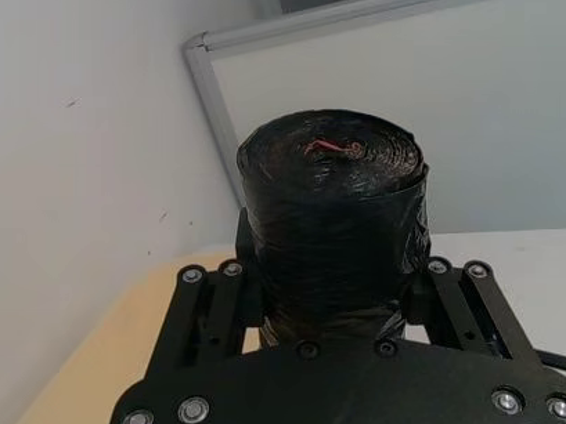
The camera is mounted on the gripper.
**depth from camera for the surface at x=202, y=413
Measure in cm. Use a full sentence.**
The estimated depth of the surface at x=202, y=413 from the camera is 10.3 centimetres.

**Which is further off, the surface at x=7, y=78 or the surface at x=300, y=184? Use a full sentence.**
When the surface at x=7, y=78 and the surface at x=300, y=184 are compared by camera distance, the farther is the surface at x=7, y=78.

**Estimate how far the surface at x=532, y=196 lies from the surface at x=454, y=243 in the physical scene. Measure in cm. Use a full sentence.**
The distance separating the surface at x=454, y=243 and the surface at x=532, y=196 is roughly 19.5 centimetres.

**Based on this photo, what's the distance between the surface at x=7, y=78 and the surface at x=508, y=127, in cm? Use a full sentence.**
Taking depth into account, the surface at x=7, y=78 and the surface at x=508, y=127 are 52.4 centimetres apart.

**Okay, the surface at x=265, y=158 versus the surface at x=508, y=127: which one's closer to the camera? Use a full sentence.**
For the surface at x=265, y=158 versus the surface at x=508, y=127, closer to the camera is the surface at x=265, y=158.

**Checking: how far is the surface at x=532, y=196 from my camera right now, in cm? Use a full sentence.**
From the look of it, the surface at x=532, y=196 is 66.9 centimetres from the camera.

**Say the depth of the surface at x=454, y=243. Measure in cm. Use a full sentence.**
Measured from the camera, the surface at x=454, y=243 is 54.5 centimetres away.

